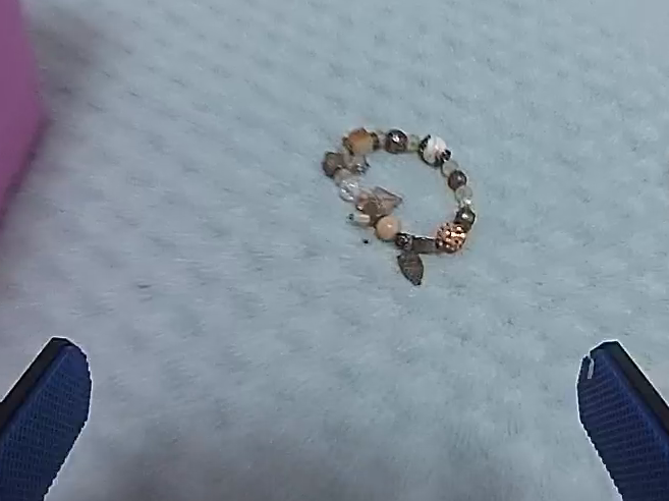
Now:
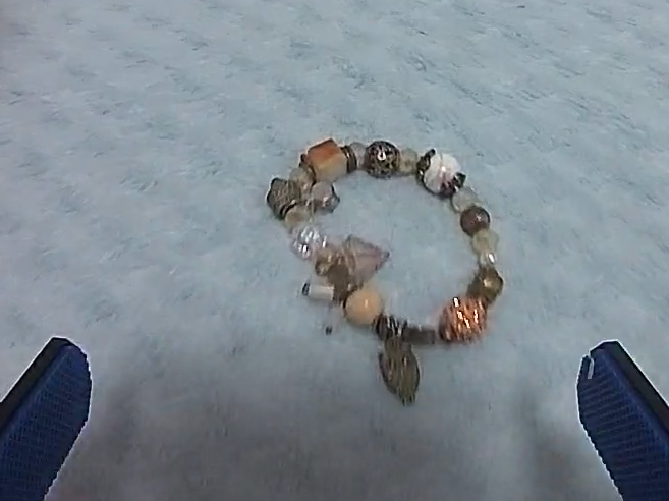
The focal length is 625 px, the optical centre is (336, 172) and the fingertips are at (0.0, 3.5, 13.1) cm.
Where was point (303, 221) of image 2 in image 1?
[347, 178]
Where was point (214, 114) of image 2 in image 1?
[281, 112]
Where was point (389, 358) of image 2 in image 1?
[404, 259]
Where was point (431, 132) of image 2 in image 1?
[428, 125]
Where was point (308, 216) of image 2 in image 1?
[349, 175]
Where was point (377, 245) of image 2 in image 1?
[394, 193]
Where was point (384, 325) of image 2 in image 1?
[400, 238]
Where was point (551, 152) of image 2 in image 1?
[509, 140]
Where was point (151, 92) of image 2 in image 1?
[235, 96]
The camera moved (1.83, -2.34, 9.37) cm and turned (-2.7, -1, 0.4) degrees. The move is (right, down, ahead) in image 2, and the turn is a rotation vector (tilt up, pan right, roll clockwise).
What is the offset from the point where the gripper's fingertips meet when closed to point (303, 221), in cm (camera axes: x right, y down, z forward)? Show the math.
In image 1: (347, 178)
Lens distortion: small
With the camera's turn undone = (347, 178) rotated by (2.7, 1, -0.4) degrees = (358, 148)
Parallax in y = 148 - 221 = -73 px
Pixels from centre = 148 - 172 = -24 px
Depth = (focal length * move down - pixels from centre * move ahead) / parallax = (625 * (-2.34) - (-24) * 9.37) / (-73) = (-1462.5 - (-224.88)) / (-73) = -1237.62 / (-73) = 17.0 cm
Right of the camera = (x - centre x) * depth / focal length = (303 - 336) * 17.0 / 625 = -0.9 cm
Down from the camera = (y - centre y) * depth / focal length = (221 - 172) * 17.0 / 625 = 1.3 cm
From the fingertips = (right, down, depth) - fingertips = (-0.9, 1.3, 17.0) - (0.0, 3.5, 13.1) = (-0.9, -2.2, 3.9) cm
Would closing now pinch that exact spot? no
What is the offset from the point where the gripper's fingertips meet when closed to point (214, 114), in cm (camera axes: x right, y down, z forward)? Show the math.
In image 1: (281, 112)
Lens distortion: small
With the camera's turn undone = (281, 112) rotated by (2.7, 1, -0.4) degrees = (291, 83)
Parallax in x = 291 - 214 = 77 px
Pixels from centre = 291 - 336 = -45 px
Depth = (focal length * move right - pixels from centre * move ahead) / parallax = (625 * 1.83 - (-45) * 9.37) / 77 = (1143.75 - (-421.65)) / 77 = 1565.4 / 77 = 20.3 cm
Right of the camera = (x - centre x) * depth / focal length = (214 - 336) * 20.3 / 625 = -4.0 cm
Down from the camera = (y - centre y) * depth / focal length = (114 - 172) * 20.3 / 625 = -1.9 cm
From the fingertips = (right, down, depth) - fingertips = (-4.0, -1.9, 20.3) - (0.0, 3.5, 13.1) = (-4.0, -5.4, 7.2) cm
Would closing now pinch that exact spot? no
